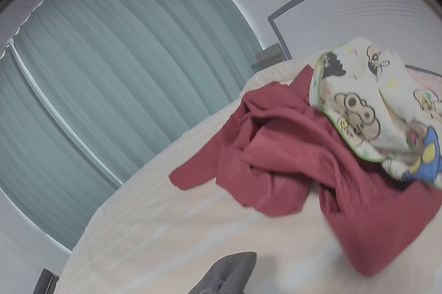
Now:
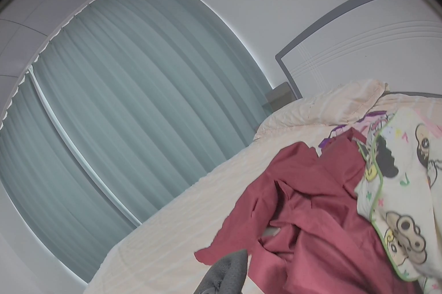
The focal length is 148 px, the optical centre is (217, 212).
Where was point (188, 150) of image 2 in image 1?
[172, 107]
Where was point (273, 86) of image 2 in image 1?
[264, 47]
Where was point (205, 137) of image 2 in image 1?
[190, 94]
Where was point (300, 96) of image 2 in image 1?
[290, 57]
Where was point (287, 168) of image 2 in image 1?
[257, 92]
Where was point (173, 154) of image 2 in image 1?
[156, 111]
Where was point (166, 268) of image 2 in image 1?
[145, 205]
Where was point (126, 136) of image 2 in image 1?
[107, 95]
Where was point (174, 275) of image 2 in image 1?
[152, 207]
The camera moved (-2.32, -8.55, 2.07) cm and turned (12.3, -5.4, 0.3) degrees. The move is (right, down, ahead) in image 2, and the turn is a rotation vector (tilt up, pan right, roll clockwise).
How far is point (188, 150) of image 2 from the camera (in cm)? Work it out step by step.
Same point in image 1: (172, 107)
Lens distortion: too large to triangulate
Depth by eye ≈ 122.0 cm
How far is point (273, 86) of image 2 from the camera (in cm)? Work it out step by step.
Same point in image 1: (264, 47)
Lens distortion: too large to triangulate
Depth by eye ≈ 102.8 cm
